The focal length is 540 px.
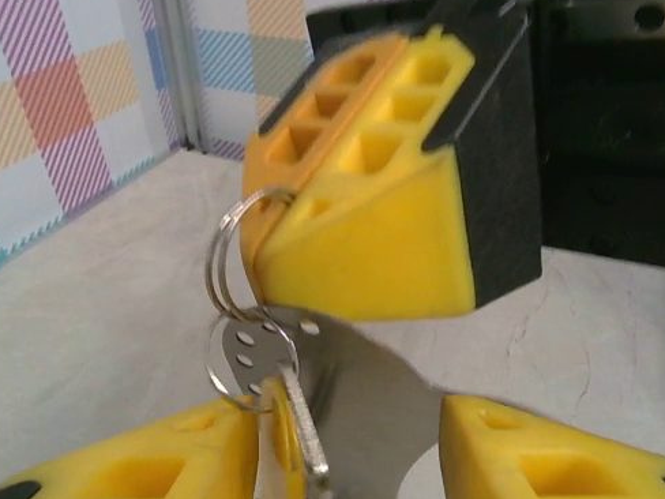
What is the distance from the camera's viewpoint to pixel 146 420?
1.400ft

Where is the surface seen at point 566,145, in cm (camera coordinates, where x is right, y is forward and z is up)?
(5.7, 12.9, 2.6)

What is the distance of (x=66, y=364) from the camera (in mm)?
474

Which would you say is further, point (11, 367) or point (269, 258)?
point (11, 367)

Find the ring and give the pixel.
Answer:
(233, 252)

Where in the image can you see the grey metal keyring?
(292, 348)

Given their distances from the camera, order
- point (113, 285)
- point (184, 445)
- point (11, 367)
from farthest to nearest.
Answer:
point (113, 285) → point (11, 367) → point (184, 445)

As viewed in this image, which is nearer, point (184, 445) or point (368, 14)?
point (184, 445)

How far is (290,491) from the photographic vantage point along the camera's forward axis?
90 mm

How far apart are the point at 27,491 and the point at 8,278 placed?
0.590m

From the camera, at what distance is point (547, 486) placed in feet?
0.235

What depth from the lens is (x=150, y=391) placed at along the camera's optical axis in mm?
449

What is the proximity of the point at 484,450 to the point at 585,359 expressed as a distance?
452 millimetres

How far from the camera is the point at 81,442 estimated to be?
1.352ft

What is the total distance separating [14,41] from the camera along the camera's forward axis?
578 mm

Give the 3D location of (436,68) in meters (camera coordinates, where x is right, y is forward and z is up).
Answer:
(0.021, 0.107, 0.037)

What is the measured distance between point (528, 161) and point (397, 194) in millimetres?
37

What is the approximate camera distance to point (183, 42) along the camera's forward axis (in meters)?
0.777

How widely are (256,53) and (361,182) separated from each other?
72.9 centimetres
